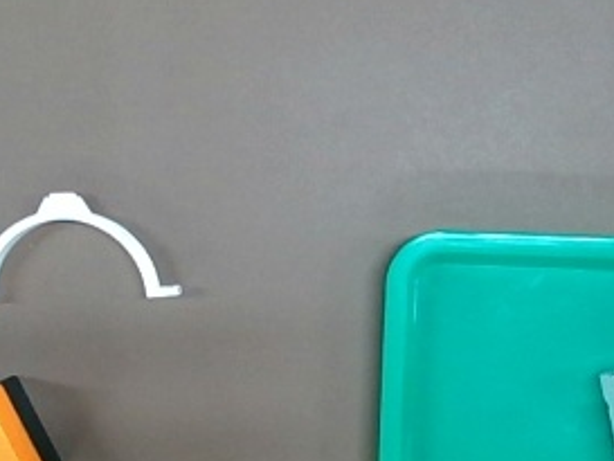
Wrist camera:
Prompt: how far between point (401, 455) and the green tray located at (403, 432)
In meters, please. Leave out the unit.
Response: 0.02

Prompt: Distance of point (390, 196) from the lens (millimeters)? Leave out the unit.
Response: 601

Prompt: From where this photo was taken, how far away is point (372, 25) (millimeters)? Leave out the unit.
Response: 597

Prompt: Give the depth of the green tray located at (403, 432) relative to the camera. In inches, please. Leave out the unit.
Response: 24

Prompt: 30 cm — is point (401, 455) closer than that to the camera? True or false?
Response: False.

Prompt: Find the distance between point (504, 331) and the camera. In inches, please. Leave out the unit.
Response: 24

